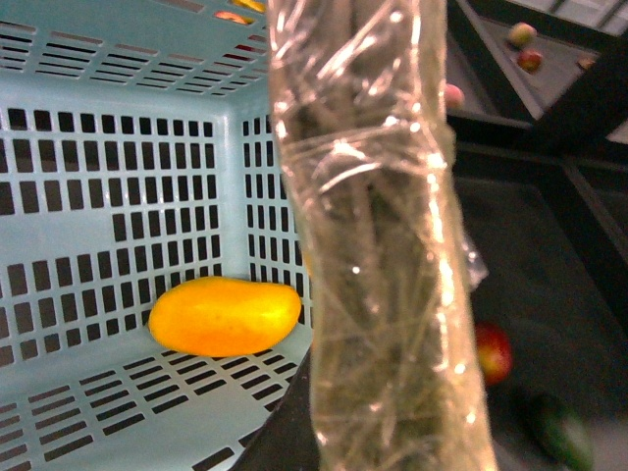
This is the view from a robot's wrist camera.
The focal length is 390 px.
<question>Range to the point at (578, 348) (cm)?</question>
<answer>About 71 centimeters from the camera.</answer>
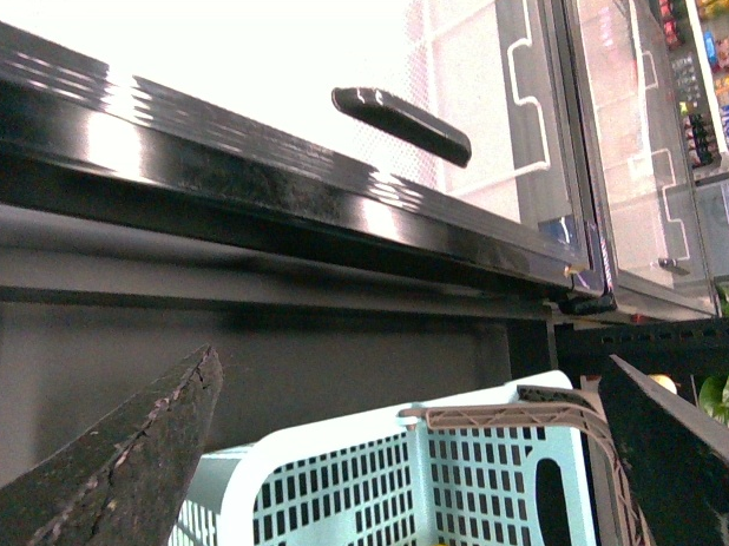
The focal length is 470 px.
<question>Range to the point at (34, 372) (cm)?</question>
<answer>About 34 centimeters from the camera.</answer>
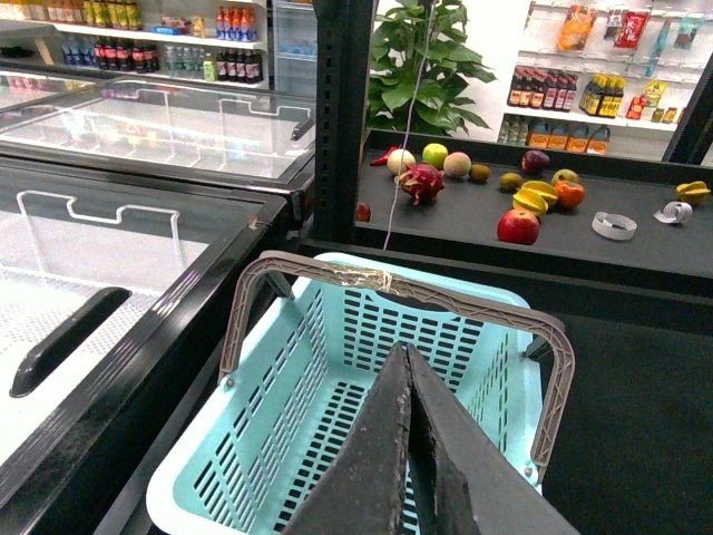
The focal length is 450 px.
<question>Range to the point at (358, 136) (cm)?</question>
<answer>About 81 centimeters from the camera.</answer>
